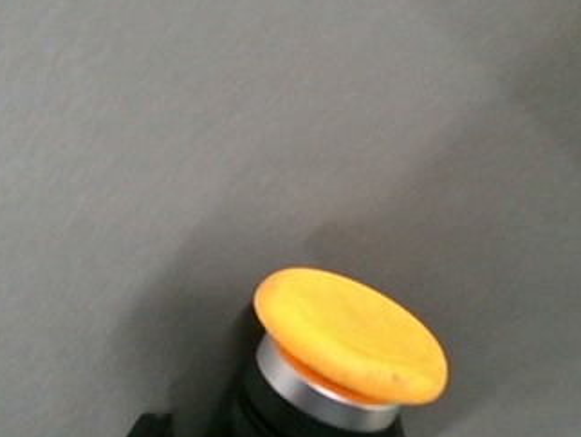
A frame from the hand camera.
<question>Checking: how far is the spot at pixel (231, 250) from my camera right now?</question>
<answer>approx. 15.0 centimetres</answer>
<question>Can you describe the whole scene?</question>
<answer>A plain grey surface with soft shadows fills most of the view. Near the bottom is a smooth, rounded yellow-orange cap on a silver-coloured ring, with a black part beneath it that is cut off by the edge of the photo.</answer>
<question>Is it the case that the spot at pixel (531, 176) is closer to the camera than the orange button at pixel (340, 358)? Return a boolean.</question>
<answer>false</answer>
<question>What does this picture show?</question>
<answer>It shows a rounded yellow-orange cap on a silver-coloured ring with a dark part below it, in front of a plain grey surface.</answer>
